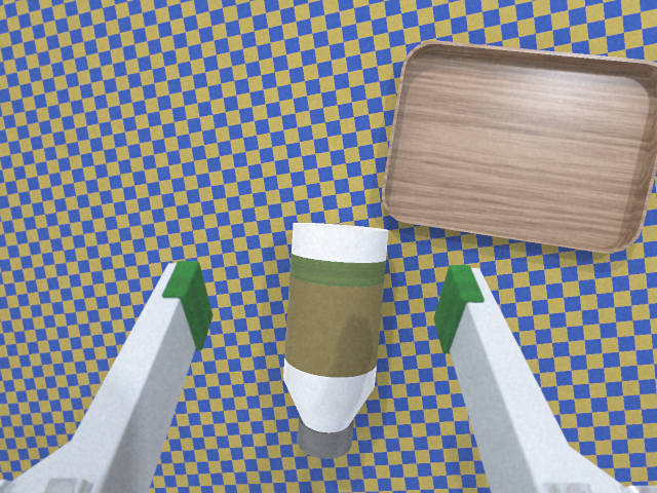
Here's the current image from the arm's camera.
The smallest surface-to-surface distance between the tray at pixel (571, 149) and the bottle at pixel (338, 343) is 0.8 centimeters.
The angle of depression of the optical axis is 81°.
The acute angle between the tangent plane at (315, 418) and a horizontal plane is 29°.
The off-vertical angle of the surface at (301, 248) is 47°.
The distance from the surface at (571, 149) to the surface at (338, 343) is 15.7 centimeters.
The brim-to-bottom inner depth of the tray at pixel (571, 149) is 1.0 centimeters.
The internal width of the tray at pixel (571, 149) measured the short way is 9.1 centimeters.
